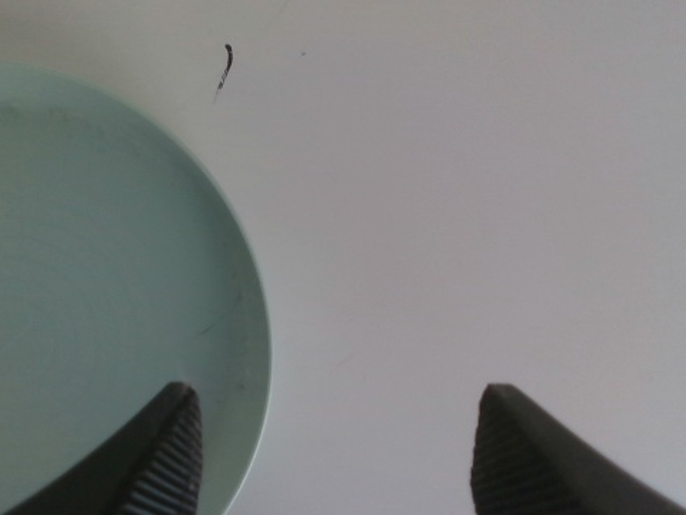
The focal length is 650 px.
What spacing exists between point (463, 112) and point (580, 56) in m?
0.04

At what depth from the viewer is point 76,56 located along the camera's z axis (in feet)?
0.72

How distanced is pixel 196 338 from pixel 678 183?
6.98 inches

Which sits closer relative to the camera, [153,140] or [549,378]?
[153,140]

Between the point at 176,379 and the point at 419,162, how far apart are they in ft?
0.38

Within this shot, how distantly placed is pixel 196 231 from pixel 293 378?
0.06 meters

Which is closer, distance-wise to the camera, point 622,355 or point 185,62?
point 185,62

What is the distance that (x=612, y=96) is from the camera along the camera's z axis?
9.08 inches

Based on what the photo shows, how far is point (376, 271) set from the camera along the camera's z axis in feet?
0.75

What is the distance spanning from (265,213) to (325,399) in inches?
2.77

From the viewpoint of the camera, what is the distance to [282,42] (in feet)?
0.72

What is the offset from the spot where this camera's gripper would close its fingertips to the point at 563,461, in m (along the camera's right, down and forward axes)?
(0.030, -0.004, -0.029)

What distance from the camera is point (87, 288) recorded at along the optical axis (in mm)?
225

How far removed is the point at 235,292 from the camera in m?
0.23

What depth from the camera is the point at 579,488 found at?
0.273 feet

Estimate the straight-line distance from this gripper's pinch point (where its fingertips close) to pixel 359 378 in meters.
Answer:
0.12

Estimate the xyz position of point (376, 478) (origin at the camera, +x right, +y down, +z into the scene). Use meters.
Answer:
(0.012, 0.081, 0.238)

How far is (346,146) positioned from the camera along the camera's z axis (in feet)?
0.73

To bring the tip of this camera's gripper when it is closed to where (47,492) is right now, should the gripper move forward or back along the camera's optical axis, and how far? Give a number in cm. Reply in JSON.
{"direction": "back", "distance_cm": 4.3}

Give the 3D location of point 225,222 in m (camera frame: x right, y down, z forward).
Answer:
(-0.041, -0.012, 0.223)

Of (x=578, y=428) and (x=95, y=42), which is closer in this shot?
(x=95, y=42)

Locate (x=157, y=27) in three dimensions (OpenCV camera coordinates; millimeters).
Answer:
(-63, -78, 218)

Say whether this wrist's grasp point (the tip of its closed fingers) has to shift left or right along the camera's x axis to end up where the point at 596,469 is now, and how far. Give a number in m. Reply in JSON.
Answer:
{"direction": "right", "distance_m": 0.034}

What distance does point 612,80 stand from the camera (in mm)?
230

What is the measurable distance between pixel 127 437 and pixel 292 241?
0.14m
